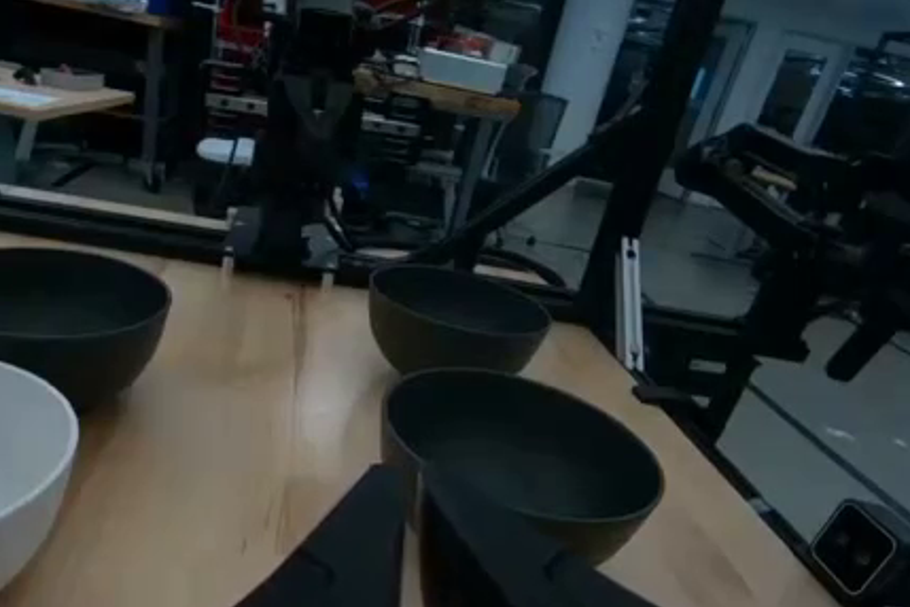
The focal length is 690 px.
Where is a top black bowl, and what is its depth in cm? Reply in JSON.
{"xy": [444, 334], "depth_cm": 49.1}
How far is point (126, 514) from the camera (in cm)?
36.2
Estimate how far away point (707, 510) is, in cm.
48.4
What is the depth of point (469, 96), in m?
2.279
